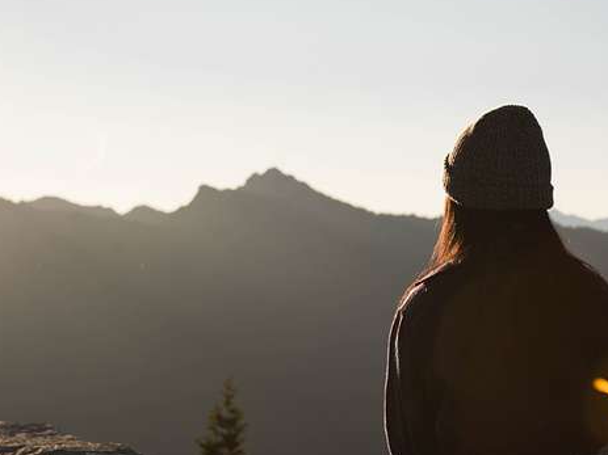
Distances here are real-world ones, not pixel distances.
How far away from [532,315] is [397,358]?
0.38m

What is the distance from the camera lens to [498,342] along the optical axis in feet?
6.78

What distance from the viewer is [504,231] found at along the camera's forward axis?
227cm

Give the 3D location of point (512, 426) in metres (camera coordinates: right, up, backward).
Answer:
(0.55, -0.53, -2.08)

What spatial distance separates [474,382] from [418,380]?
0.49ft

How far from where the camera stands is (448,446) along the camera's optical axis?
211 centimetres

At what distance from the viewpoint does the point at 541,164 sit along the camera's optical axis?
2306mm

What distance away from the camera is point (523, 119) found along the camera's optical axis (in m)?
2.33

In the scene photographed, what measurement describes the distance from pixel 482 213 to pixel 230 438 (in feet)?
139

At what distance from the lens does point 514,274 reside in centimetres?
212

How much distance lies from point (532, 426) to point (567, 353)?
0.22 m

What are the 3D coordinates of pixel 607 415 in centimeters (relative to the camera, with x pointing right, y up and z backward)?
(84, -52, -220)

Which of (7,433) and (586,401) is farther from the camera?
(7,433)

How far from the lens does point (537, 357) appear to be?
209cm

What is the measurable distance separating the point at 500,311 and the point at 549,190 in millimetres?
443

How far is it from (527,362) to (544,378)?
0.22 feet

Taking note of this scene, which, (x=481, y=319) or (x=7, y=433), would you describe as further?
(x=7, y=433)

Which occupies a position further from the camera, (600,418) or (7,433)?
(7,433)

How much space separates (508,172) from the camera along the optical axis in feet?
7.44

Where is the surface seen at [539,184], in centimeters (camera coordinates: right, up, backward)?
(68, 13, -229)

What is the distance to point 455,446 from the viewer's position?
210 cm
